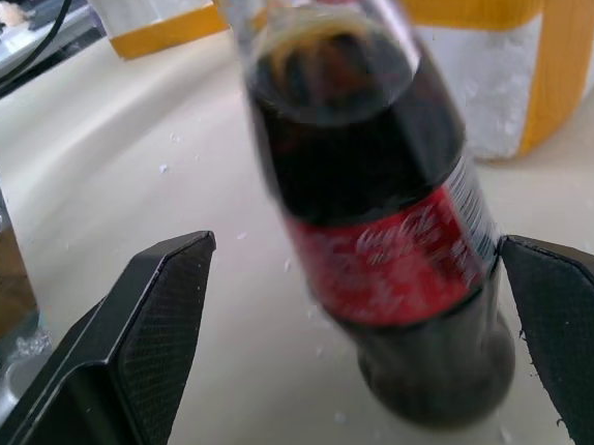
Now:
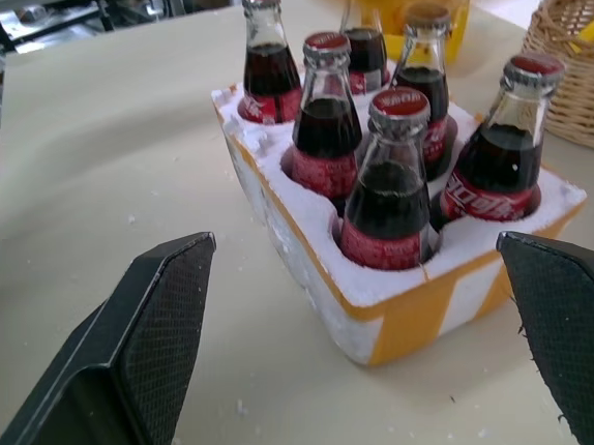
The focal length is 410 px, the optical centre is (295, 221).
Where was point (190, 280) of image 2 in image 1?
on the gripper
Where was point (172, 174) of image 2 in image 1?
[184, 120]
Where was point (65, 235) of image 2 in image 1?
[97, 210]
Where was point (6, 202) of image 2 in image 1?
[24, 214]
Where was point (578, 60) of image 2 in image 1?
out of view
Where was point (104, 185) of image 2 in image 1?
[118, 158]
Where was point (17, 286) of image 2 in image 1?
[65, 272]
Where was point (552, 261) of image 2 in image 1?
on the gripper
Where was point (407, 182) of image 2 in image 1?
moved
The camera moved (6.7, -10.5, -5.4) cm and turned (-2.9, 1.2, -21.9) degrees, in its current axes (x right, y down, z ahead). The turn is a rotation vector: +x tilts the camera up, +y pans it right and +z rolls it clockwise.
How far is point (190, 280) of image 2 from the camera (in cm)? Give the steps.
Same point in image 1: it moves with the camera, so can't triangulate
Depth by eye: about 8.5 cm
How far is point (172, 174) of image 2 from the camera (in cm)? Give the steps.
Same point in image 1: (184, 120)
Lens distortion: small
With the camera's turn undone = (184, 120) rotated by (2.9, -1.2, 21.9) degrees = (224, 61)
Disparity in y = 61 - 174 = -113 px
Pixels from centre = 61 - 221 = -160 px
Depth = (focal length * move down - pixels from centre * move ahead) / disparity = (410 * (-10.5) - (-160) * (-5.4)) / (-113) = (-4305 - 864) / (-113) = -5169 / (-113) = 45.7 cm
